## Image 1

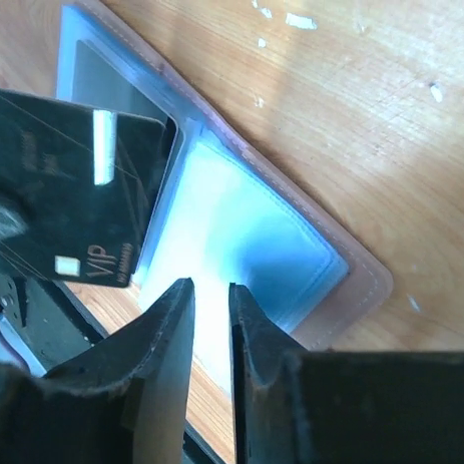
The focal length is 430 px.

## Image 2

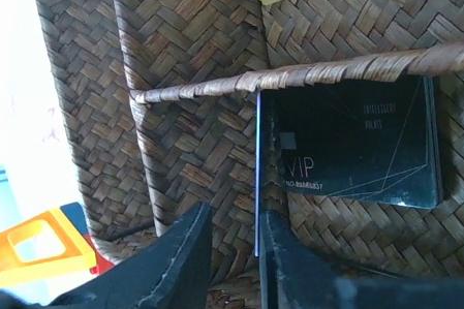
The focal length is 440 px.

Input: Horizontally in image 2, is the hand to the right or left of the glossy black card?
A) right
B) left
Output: B)
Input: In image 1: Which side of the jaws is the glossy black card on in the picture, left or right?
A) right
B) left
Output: B)
